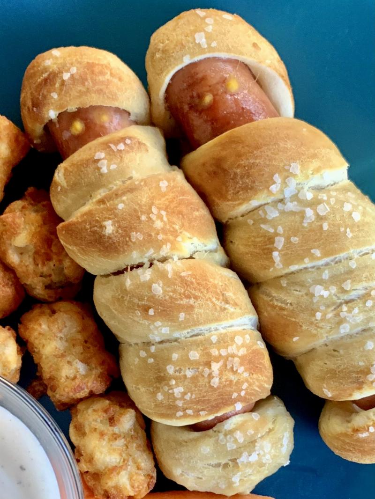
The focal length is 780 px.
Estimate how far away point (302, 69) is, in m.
0.263
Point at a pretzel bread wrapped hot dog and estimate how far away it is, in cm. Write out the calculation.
Position in the image: (159, 278)
Edge pixels: (54, 50), (252, 484)
Size in pixels = sqrt((252 - 54)^2 + (484 - 50)^2) = 477 px
Physical size: about 13.5 cm
Distance = focal length * physical size / size in pixels = 780 * 13.5 / 477 = 22.1 cm
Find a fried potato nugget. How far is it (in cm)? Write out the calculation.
Position in the image: (67, 352)
Edge pixels: (42, 304), (91, 393)
Size in pixels = sqrt((91 - 42)^2 + (393 - 304)^2) = 102 px
Physical size: about 3.1 cm
Distance = focal length * physical size / size in pixels = 780 * 3.1 / 102 = 23.7 cm
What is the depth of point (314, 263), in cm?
21.8
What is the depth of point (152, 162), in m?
0.224
